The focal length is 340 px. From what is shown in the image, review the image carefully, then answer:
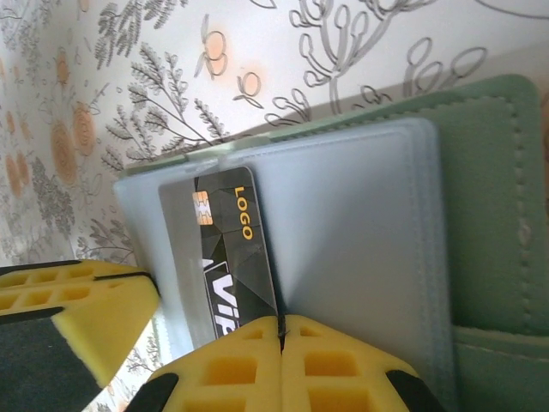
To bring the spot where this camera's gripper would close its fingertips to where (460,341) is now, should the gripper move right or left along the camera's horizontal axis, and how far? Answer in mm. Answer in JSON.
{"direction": "right", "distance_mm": 37}

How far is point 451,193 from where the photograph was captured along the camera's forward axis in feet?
0.220

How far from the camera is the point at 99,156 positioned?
0.587 ft

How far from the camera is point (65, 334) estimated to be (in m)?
0.114

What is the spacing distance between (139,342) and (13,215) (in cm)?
25.4

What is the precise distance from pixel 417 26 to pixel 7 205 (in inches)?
16.80

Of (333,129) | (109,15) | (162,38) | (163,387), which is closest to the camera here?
(163,387)

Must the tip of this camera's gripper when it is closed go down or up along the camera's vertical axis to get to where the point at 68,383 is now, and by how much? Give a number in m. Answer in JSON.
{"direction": "down", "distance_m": 0.028}

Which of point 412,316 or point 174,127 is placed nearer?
point 412,316

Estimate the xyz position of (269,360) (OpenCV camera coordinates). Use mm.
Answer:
(-1, 31, 67)

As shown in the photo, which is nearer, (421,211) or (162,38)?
(421,211)

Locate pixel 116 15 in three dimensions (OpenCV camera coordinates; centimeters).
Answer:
(-6.9, -8.1, 14.1)

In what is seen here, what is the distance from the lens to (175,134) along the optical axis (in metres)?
0.130

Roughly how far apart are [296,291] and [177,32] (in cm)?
9.7

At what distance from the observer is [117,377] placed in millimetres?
231

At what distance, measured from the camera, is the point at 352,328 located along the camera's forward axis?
8.5 centimetres

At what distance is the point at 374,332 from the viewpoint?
8.1cm

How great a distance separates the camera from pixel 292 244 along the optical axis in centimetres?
9.2

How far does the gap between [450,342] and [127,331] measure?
116mm

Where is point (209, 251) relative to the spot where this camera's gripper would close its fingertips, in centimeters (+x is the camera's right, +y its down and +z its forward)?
(-2.4, -2.0, 2.1)

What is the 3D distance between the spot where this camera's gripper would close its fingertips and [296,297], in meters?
0.011

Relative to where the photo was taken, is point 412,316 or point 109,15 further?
point 109,15

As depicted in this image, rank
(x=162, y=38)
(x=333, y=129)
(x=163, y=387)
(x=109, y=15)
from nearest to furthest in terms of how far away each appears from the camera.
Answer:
(x=163, y=387)
(x=333, y=129)
(x=162, y=38)
(x=109, y=15)

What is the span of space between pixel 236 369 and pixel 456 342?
0.047m

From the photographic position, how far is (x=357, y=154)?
0.075 meters

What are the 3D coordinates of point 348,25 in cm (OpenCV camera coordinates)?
(1.7, -4.2, 7.7)

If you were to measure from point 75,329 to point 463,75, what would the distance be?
136 mm
